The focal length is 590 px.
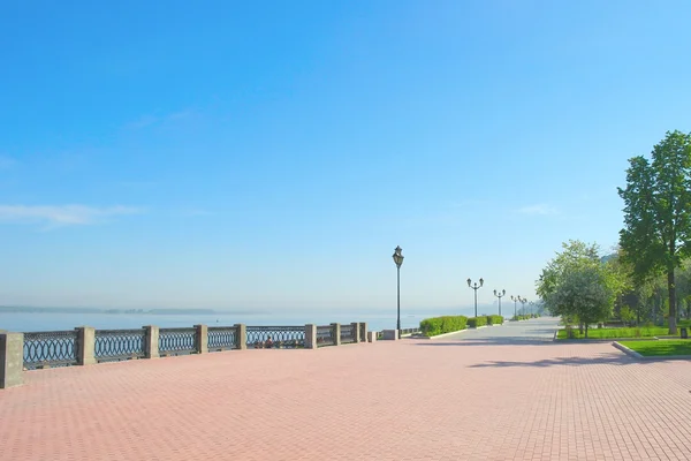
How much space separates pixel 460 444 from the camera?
8.30 meters

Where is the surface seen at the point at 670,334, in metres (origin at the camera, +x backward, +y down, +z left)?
(-37.25, 6.57, -20.51)

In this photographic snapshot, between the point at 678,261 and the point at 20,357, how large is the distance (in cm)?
3927

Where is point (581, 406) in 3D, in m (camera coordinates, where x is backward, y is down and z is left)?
(-11.30, 3.36, -4.50)

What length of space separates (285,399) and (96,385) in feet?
17.1

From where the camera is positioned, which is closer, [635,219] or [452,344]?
[452,344]

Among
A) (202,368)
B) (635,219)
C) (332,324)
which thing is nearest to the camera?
(202,368)

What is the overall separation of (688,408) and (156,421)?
31.1ft

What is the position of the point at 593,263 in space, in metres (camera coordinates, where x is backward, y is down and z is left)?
(-44.69, 2.48, -18.77)

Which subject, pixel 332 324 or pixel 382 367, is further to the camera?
pixel 332 324

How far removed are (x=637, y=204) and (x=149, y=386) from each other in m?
37.1

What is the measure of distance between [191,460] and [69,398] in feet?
20.6

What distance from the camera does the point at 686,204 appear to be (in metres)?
39.4

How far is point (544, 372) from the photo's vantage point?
56.9 feet

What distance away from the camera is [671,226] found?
3991 cm

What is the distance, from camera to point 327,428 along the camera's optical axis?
31.2ft

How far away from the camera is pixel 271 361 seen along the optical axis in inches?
846

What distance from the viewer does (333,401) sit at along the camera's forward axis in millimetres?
12109

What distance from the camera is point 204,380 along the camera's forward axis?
1548 centimetres

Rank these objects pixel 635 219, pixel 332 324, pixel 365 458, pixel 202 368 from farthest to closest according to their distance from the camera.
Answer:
pixel 635 219, pixel 332 324, pixel 202 368, pixel 365 458

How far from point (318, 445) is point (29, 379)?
10.6 m

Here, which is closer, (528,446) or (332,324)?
(528,446)

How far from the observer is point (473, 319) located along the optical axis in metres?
62.2
